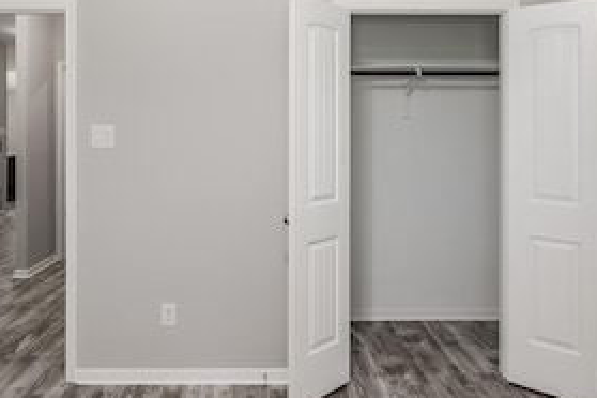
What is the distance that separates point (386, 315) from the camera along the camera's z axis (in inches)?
172

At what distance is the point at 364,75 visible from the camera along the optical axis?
4122 millimetres

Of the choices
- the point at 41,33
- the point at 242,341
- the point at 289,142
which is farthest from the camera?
the point at 41,33

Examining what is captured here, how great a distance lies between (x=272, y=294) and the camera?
128 inches

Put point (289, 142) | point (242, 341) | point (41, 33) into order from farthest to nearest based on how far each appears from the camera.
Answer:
point (41, 33), point (242, 341), point (289, 142)

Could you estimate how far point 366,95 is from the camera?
4.17 meters

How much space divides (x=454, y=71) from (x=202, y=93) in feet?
6.05

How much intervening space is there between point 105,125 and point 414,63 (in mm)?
2203

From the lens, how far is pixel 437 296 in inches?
173

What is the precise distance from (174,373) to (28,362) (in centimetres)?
94

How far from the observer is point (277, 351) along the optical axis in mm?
3287

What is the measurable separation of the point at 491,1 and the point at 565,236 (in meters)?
1.30

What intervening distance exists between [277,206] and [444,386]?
1.31 metres

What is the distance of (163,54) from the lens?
3.06 metres

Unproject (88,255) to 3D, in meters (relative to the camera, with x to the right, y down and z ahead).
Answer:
(-1.16, 0.29, 3.18)

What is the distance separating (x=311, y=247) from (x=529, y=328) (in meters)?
1.24

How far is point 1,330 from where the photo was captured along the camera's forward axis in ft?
13.0

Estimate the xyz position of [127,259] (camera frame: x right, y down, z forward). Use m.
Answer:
(-0.95, 0.32, 3.19)

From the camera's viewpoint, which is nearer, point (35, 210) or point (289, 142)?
point (289, 142)

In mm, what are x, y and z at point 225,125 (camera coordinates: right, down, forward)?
(-407, -419, 3127)

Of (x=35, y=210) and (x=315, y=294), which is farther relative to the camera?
(x=35, y=210)

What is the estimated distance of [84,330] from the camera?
3218 mm

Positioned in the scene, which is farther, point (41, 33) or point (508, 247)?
point (41, 33)
